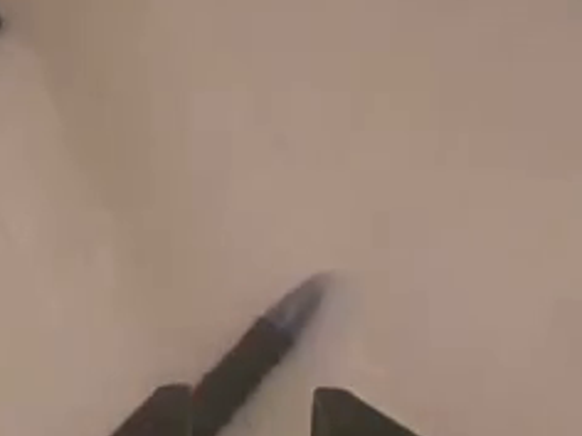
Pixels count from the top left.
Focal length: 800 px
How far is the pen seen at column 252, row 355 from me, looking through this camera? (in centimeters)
Close to 19.4 cm.
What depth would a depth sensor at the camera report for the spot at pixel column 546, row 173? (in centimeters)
Maybe 21.1 cm.
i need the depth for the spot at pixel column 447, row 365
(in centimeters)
Somewhere near 20.0 cm.
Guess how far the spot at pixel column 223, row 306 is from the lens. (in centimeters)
20.3 cm, roughly.
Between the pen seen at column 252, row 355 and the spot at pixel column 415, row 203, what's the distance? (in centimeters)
Around 5.7 cm.
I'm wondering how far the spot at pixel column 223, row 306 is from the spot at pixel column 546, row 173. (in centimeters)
Just about 8.8 cm.
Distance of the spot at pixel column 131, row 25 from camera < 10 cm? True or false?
false
